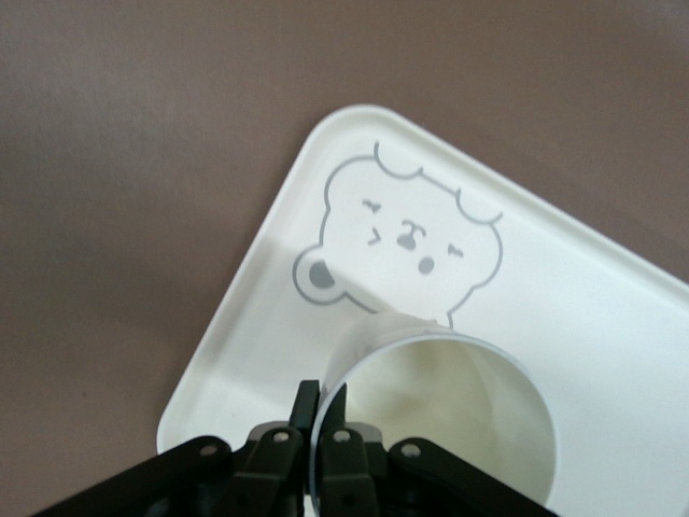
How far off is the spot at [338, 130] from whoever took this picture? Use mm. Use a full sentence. The spot at [338, 130] has a depth from the camera of 211 millimeters.
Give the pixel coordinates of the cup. [453, 431]
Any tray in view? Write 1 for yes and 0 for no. 1
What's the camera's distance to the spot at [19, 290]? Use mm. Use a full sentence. As far as I can tell, the spot at [19, 290] is 213 millimeters from the camera.
